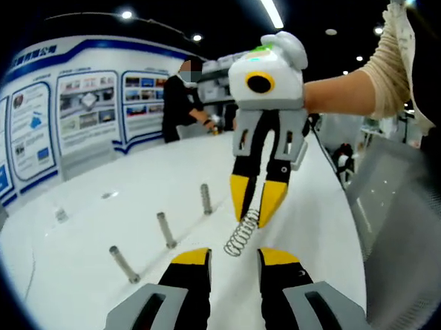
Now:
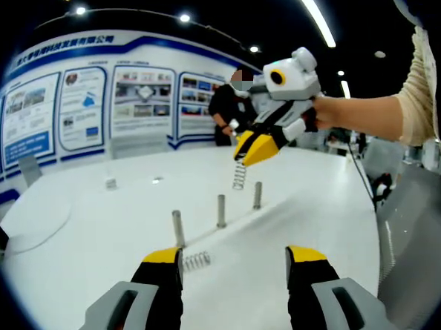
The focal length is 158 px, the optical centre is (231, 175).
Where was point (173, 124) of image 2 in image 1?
[120, 128]
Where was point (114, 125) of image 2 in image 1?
[63, 142]
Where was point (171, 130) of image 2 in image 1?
[119, 134]
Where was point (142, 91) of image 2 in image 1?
[85, 99]
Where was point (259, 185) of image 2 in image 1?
[205, 187]
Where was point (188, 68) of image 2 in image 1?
[130, 67]
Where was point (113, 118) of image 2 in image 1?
[60, 134]
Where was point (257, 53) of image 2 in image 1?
[200, 41]
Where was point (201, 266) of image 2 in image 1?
hidden
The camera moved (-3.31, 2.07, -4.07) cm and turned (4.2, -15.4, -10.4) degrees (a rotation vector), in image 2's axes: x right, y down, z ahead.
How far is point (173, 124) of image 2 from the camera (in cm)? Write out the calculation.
In image 1: (120, 128)
Lens distortion: too large to triangulate
Depth ≈ 213.6 cm
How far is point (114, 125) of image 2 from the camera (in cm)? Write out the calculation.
In image 1: (63, 142)
Lens distortion: too large to triangulate
Depth ≈ 152.5 cm
